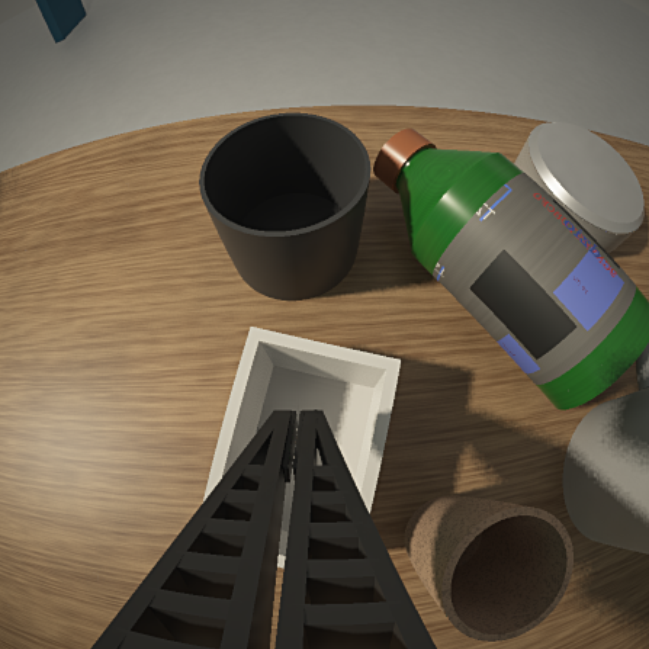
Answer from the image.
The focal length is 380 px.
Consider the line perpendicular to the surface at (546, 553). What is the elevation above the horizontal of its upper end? 1 degree.
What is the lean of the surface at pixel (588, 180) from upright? 90 degrees.
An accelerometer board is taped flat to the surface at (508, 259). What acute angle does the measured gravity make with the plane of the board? 46 degrees.
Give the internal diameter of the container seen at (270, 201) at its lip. 6 cm.
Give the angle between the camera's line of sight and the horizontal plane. 70 degrees.
